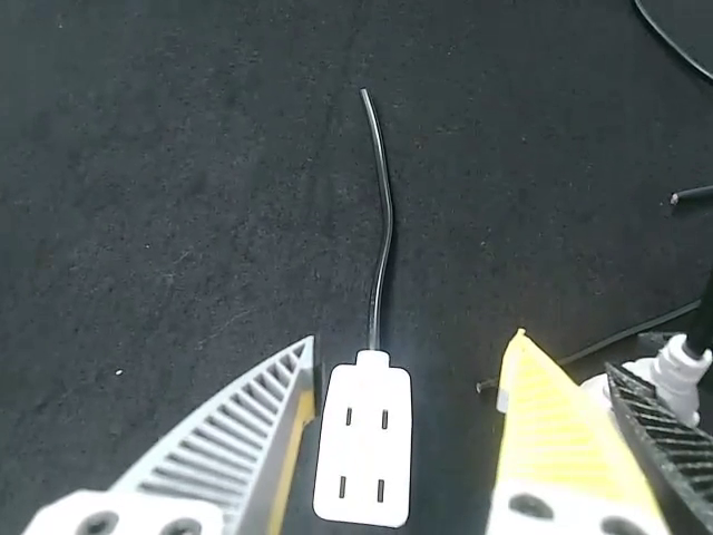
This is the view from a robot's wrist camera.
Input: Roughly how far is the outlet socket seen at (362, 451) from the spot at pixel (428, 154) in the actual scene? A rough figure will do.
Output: 132 mm
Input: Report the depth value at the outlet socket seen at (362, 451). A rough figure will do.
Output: 161 mm
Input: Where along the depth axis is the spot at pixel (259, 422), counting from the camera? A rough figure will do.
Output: 93 mm
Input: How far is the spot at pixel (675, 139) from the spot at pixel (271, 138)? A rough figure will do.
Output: 182 mm
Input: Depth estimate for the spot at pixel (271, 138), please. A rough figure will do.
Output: 235 mm
